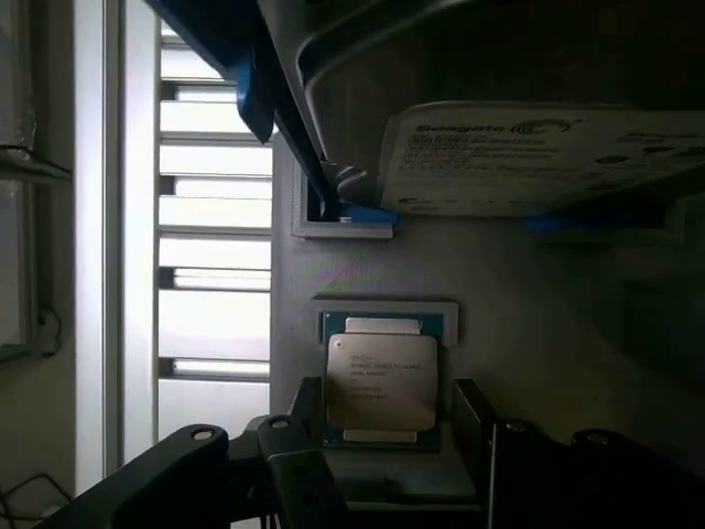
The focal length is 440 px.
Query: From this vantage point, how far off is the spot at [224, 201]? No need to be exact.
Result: 0.19 metres
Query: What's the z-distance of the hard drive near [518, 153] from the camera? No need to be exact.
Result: 0.08 metres
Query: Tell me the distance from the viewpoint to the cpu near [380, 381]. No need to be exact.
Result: 0.17 metres
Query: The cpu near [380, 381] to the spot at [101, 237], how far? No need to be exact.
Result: 0.13 metres
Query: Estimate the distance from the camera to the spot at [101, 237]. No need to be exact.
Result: 0.19 metres
